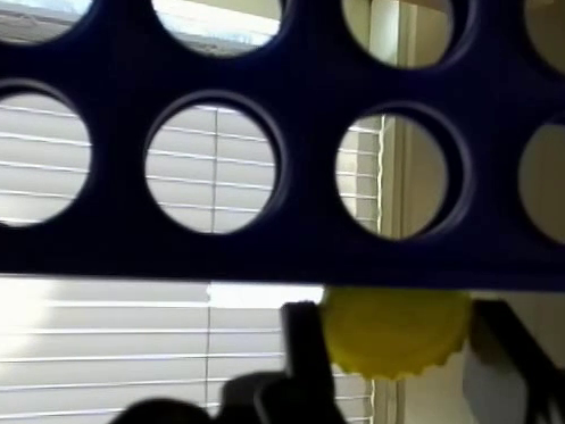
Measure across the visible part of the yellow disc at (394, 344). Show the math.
Actual span ≈ 1.8 cm
Opposite edges: (394, 379), (396, 288)
Span in the image = √((396 - 394)² + (379 - 288)²) = 91 px
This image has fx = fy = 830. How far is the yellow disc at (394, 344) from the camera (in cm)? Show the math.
Depth = focal length · actual span / span in the image = 830 · 1.8 / 91 = 16.4 cm
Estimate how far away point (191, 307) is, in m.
0.698
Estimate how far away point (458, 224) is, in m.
0.159
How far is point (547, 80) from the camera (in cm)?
16.2
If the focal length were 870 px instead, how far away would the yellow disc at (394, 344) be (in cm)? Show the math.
Depth = focal length · actual span / span in the image = 870 · 1.8 / 91 = 17.2 cm
